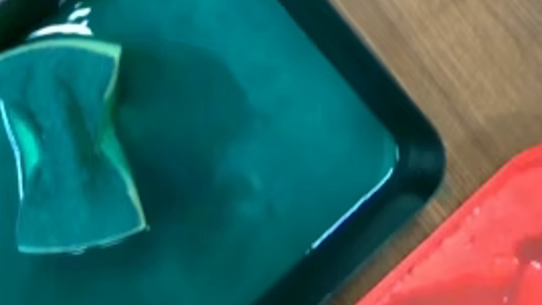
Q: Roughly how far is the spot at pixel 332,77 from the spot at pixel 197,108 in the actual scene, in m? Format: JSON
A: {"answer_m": 0.069}
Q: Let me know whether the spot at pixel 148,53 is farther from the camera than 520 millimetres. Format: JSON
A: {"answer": false}
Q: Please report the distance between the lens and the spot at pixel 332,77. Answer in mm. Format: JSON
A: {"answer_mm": 329}
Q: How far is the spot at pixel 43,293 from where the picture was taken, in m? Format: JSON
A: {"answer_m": 0.313}
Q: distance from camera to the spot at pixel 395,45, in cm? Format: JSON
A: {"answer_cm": 33.7}
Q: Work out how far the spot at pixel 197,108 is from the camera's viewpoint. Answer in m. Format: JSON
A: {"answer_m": 0.318}
